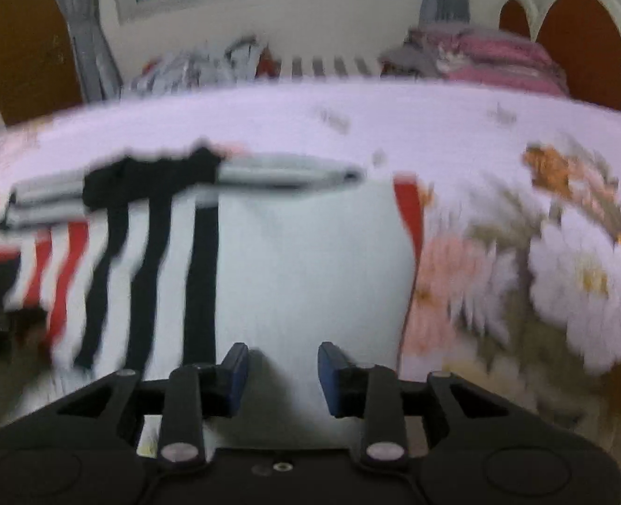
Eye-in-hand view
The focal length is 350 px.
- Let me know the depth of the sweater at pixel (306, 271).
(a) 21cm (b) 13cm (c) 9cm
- (a) 21cm
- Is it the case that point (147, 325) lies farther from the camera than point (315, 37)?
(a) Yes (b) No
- (b) No
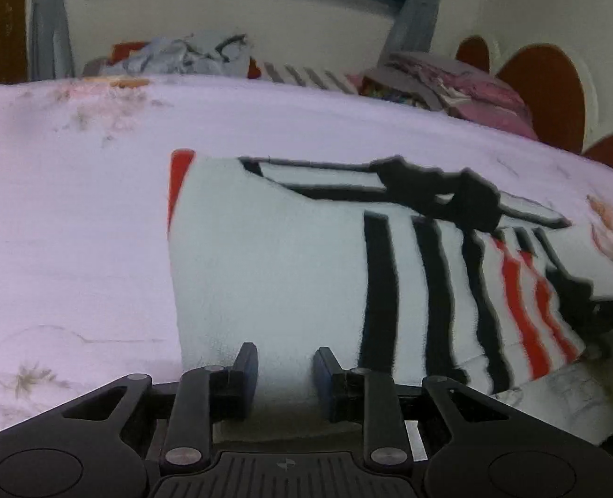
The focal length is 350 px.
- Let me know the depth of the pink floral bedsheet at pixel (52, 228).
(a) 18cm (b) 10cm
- (a) 18cm
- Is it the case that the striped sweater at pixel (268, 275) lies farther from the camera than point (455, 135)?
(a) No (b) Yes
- (a) No
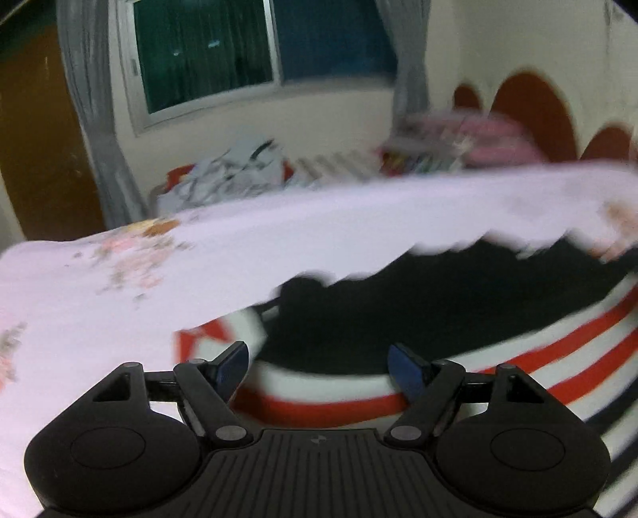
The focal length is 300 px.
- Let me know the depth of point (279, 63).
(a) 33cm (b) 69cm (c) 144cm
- (c) 144cm
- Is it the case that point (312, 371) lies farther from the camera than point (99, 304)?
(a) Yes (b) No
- (b) No
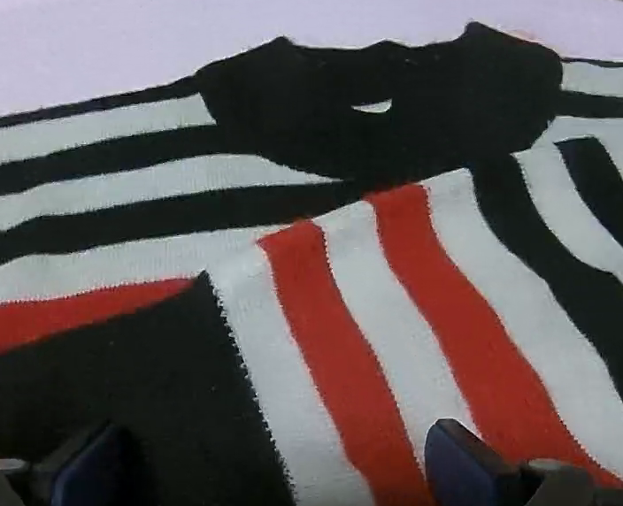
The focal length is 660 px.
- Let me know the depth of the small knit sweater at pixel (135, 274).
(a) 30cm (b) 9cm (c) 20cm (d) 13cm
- (c) 20cm
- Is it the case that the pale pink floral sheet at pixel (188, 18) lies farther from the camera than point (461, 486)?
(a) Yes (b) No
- (a) Yes
